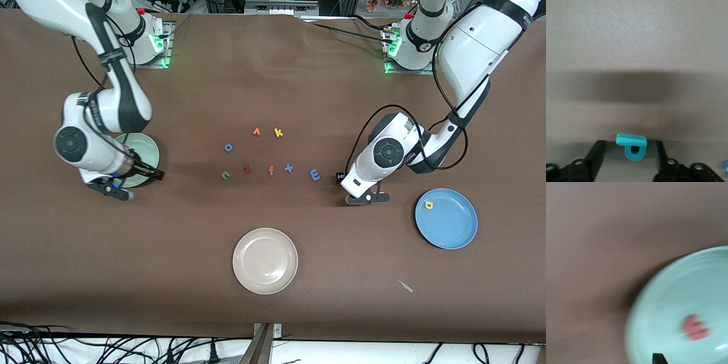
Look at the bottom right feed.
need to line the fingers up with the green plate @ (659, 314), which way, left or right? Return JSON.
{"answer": "right"}
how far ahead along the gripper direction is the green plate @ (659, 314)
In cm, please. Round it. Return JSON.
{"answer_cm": 8}
